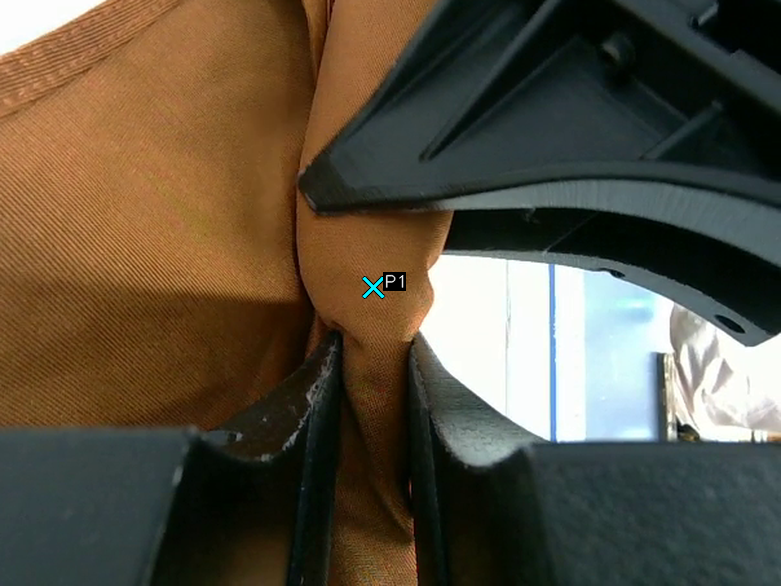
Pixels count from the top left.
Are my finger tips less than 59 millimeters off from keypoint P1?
Yes

